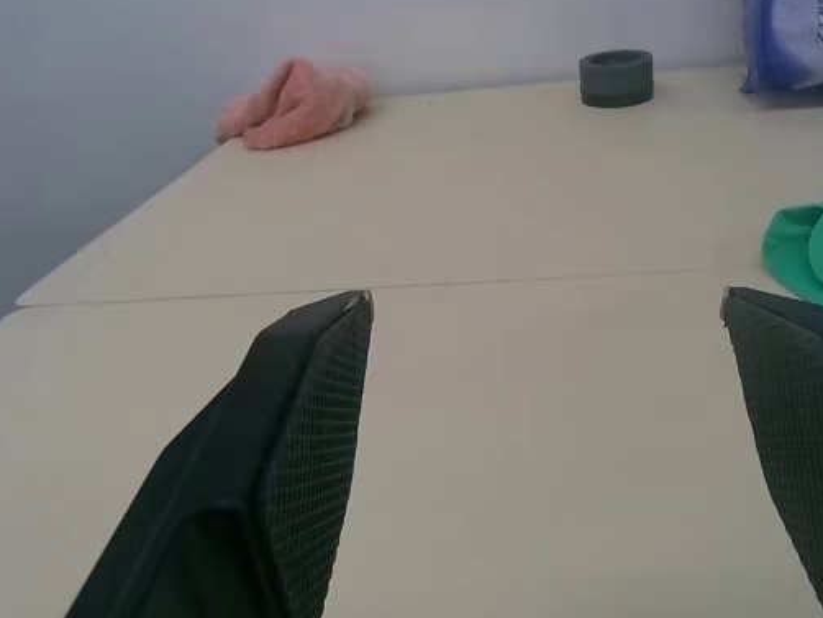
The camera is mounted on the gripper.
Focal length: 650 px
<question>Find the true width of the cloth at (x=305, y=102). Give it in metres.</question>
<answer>0.07 metres</answer>
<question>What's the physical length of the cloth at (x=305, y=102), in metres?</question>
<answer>0.16 metres</answer>
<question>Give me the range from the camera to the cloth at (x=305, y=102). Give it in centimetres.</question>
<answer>57 centimetres</answer>
